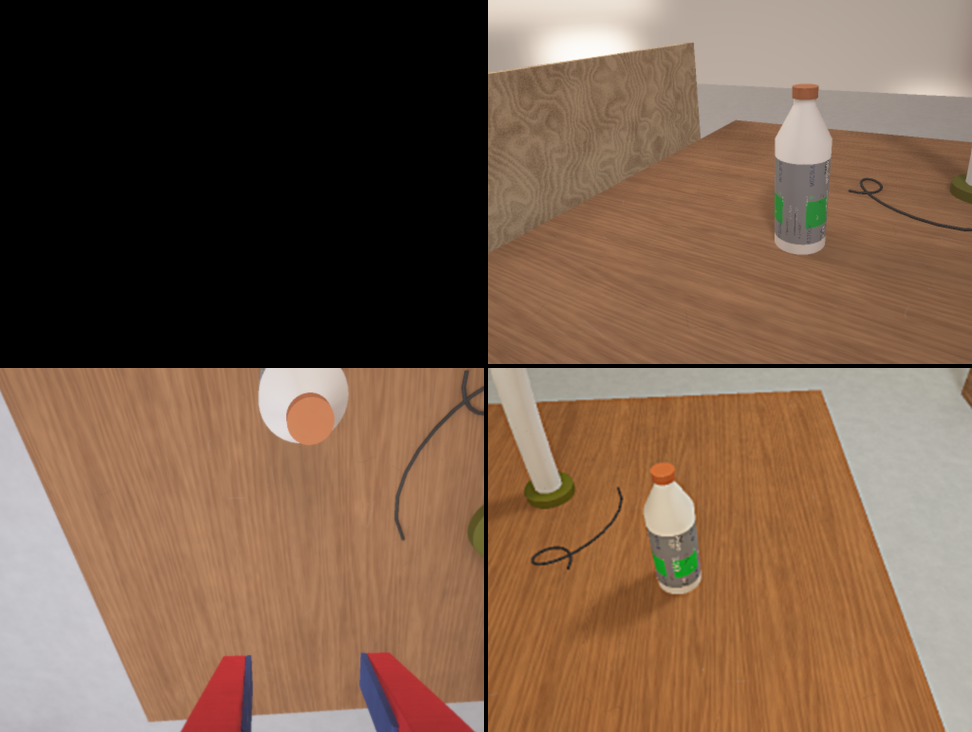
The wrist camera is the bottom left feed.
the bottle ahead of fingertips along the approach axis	0.197 m.
